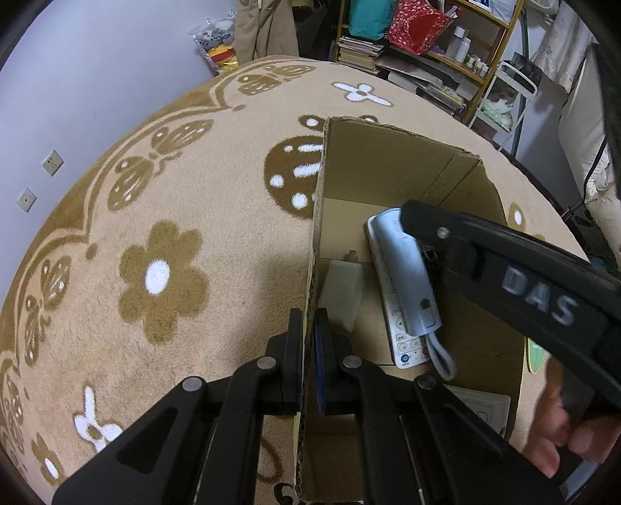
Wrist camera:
lens-to-cardboard box at column 392, row 155 distance (centimeters) ... 18
the spot at pixel column 495, row 381 camera depth (centimeters) ... 12
depth of the carpet at column 163, row 194 (centimeters) ... 25
